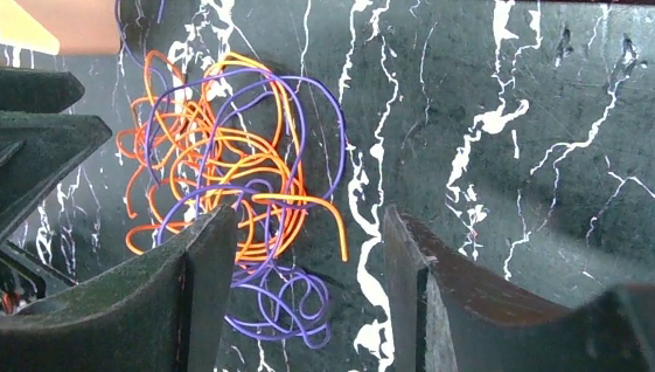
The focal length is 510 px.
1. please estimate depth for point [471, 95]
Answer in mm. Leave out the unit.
204
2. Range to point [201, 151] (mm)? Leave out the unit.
310
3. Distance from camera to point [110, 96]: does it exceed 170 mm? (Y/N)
Y
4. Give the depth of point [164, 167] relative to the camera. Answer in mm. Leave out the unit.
336
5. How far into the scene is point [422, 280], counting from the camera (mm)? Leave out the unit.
89
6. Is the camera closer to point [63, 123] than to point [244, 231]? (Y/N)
Y
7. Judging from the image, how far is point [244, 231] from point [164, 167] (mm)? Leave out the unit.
81
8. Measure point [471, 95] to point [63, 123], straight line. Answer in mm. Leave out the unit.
172
